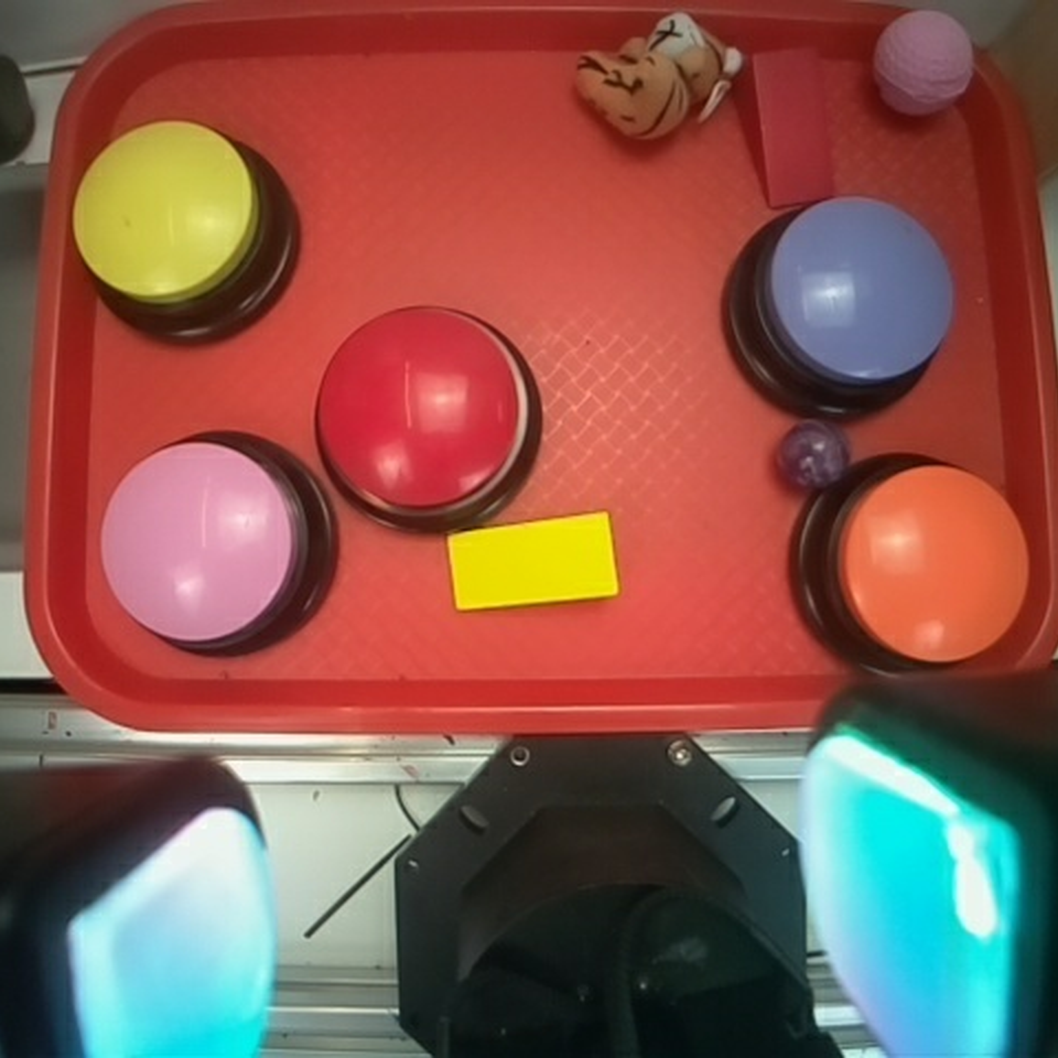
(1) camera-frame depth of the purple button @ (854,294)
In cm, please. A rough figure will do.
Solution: It's roughly 26 cm from the lens.
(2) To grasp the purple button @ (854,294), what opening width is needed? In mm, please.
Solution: It's about 73 mm across.
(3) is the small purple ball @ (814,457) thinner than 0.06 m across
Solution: yes
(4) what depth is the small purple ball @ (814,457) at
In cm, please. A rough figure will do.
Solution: Maybe 27 cm.
